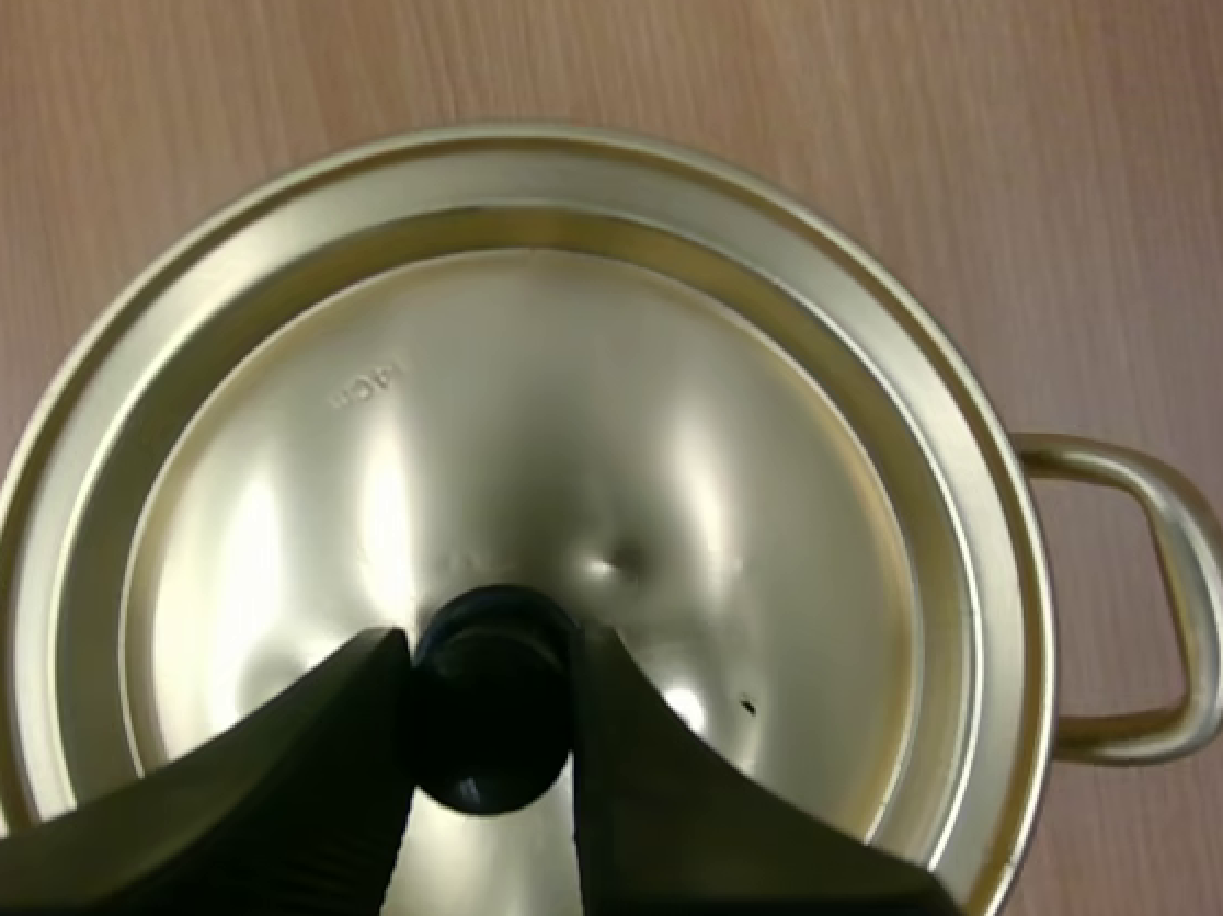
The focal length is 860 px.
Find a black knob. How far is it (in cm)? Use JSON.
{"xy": [492, 673], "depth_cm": 11.8}
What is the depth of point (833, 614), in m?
0.145
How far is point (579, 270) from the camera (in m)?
0.148
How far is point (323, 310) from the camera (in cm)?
15.0
